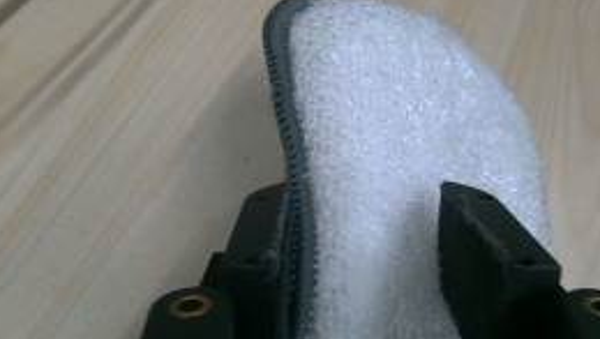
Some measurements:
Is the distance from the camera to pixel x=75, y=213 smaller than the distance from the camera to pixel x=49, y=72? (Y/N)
Y
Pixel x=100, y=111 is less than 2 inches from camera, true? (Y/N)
N
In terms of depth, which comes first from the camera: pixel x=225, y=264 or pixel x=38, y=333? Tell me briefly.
Weighing pixel x=225, y=264 against pixel x=38, y=333 for camera distance, the nearer is pixel x=225, y=264.
